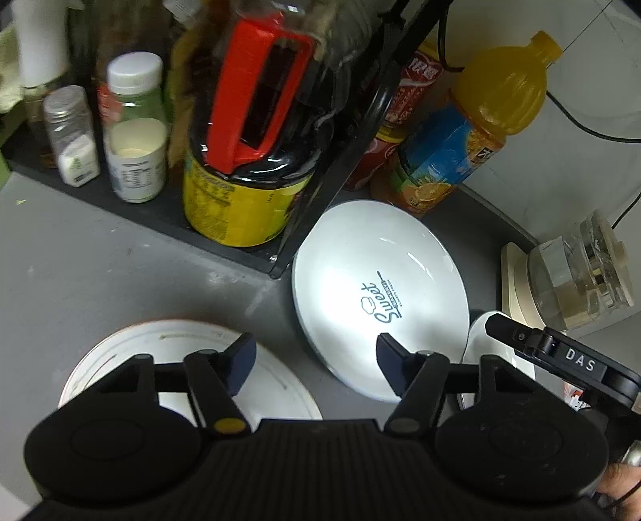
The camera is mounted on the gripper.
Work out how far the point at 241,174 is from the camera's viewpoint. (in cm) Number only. 17.0
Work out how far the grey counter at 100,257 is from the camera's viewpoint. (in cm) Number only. 21.0
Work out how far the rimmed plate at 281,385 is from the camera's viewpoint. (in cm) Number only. 20.3
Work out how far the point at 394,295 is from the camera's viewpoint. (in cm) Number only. 30.4
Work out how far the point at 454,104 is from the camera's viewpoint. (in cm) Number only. 22.1
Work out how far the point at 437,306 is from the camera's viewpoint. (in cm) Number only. 30.5
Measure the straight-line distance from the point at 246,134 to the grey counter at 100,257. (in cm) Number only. 16.8
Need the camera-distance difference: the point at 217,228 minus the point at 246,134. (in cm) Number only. 5.2
